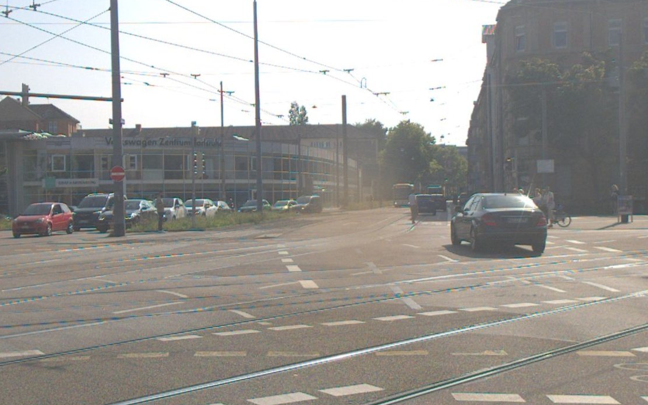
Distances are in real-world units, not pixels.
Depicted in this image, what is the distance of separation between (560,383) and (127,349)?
13.9 feet

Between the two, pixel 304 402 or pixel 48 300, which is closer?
pixel 304 402

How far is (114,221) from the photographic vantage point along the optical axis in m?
43.3

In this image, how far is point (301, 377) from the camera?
774 centimetres

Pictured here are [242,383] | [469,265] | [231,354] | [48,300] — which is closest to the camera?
[242,383]

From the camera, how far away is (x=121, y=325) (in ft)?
36.6

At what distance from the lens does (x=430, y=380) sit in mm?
7495

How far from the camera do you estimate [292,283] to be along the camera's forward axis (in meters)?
16.2

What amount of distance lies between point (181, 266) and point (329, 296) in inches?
308

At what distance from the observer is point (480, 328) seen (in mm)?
10562

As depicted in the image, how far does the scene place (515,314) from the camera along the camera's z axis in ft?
38.4

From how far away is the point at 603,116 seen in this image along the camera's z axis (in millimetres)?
65119

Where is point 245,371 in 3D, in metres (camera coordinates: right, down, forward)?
(-0.67, 1.38, 8.06)

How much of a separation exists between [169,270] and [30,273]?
300 centimetres

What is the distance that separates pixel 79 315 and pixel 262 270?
7623mm

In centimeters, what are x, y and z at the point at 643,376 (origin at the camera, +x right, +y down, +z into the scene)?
(256, 133, 785)

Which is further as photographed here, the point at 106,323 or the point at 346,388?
the point at 106,323

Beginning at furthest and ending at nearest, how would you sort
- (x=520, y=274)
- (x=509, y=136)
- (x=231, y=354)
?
(x=509, y=136)
(x=520, y=274)
(x=231, y=354)

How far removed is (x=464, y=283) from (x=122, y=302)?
5.56m

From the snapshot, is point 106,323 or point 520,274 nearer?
point 106,323

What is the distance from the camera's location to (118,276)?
1871cm

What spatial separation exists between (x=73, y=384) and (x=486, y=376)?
3.33 metres

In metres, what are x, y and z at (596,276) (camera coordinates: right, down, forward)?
(4.72, 1.23, 16.87)
